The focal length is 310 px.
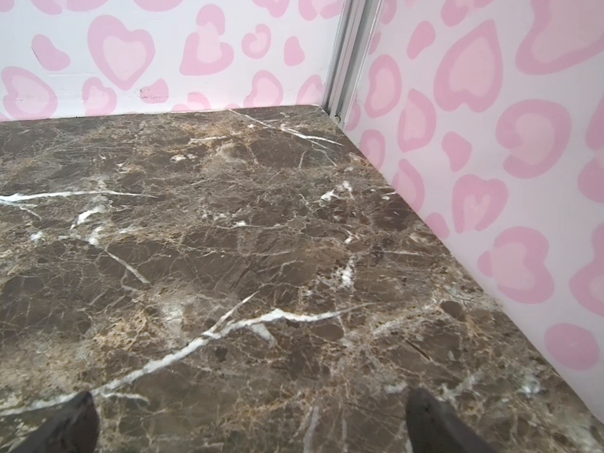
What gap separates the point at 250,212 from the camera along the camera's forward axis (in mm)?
277

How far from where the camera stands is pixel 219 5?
1.176ft

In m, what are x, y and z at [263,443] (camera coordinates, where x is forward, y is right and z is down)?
(0.160, -0.021, 0.106)

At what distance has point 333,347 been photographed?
207mm

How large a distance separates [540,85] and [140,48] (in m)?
0.395

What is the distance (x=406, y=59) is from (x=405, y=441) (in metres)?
0.367

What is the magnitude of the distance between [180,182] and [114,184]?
0.060m

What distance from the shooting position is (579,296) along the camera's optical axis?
280mm

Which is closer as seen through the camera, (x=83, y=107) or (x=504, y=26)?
(x=504, y=26)

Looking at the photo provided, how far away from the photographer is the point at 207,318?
199 millimetres

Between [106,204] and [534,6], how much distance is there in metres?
0.379

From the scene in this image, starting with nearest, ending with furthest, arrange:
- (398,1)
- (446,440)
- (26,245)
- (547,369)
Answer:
(446,440)
(26,245)
(547,369)
(398,1)

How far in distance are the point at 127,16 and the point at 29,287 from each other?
0.296m

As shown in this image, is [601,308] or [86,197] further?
[601,308]

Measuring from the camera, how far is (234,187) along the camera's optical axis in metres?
0.298

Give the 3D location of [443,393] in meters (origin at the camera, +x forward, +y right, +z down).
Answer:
(0.203, 0.082, 0.094)

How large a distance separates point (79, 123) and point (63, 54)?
0.239 feet

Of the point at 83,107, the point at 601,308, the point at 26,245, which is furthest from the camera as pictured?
the point at 83,107

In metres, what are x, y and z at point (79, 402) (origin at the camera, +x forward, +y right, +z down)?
(0.078, -0.062, 0.046)

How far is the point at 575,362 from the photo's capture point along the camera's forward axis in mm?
286

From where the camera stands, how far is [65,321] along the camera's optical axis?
0.573 ft

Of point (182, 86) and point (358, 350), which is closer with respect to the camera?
point (358, 350)

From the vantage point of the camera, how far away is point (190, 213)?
10.31 inches
